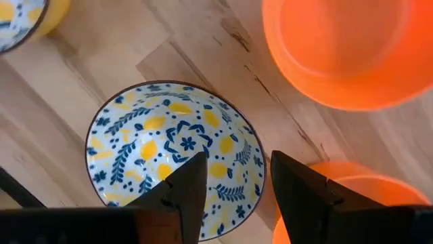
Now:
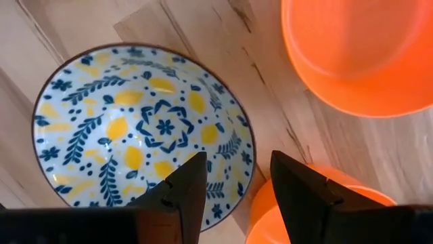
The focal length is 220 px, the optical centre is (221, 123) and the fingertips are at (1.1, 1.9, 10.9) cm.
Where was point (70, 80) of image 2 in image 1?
[108, 116]
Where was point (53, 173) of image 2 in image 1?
[104, 192]
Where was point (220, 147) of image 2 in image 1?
[237, 155]
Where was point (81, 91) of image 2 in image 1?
[117, 124]
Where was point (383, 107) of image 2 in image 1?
[381, 99]
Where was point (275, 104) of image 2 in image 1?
[283, 110]
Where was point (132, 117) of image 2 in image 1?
[159, 139]
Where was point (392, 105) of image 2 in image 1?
[390, 96]
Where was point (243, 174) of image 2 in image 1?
[258, 176]
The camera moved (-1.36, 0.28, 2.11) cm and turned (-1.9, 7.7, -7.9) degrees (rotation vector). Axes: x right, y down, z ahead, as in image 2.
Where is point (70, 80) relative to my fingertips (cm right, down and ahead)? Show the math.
Same point in image 1: (108, 116)
Lens distortion: small
Without the rotation = (108, 116) rotated by (1.9, -7.7, 7.9) degrees = (70, 89)
Disparity in y = 89 - 80 = 9 px, too small to triangulate
Estimated depth ≈ 11.3 cm
Right of the camera = (x - centre x) * depth / focal length = (70 - 221) * 11.3 / 220 = -7.8 cm
Down from the camera = (y - centre y) * depth / focal length = (80 - 123) * 11.3 / 220 = -2.2 cm
From the fingertips = (right, down, depth) - fingertips = (-7.8, -2.2, 11.3) - (1.1, 1.9, 10.9) = (-8.9, -4.1, 0.4) cm
Between the fingers? no
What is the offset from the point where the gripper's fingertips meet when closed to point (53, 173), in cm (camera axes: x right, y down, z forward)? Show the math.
Same point in image 1: (104, 192)
Lens distortion: small
Without the rotation = (104, 192) rotated by (1.9, -7.7, 7.9) degrees = (55, 170)
Disparity in y = 170 - 173 = -3 px, too small to triangulate
Estimated depth ≈ 12.7 cm
Right of the camera ≈ -9.8 cm
Down from the camera ≈ 3.0 cm
From the fingertips = (right, down, depth) - fingertips = (-9.8, 3.0, 12.7) - (1.1, 1.9, 10.9) = (-10.9, 1.1, 1.8) cm
Between the fingers? no
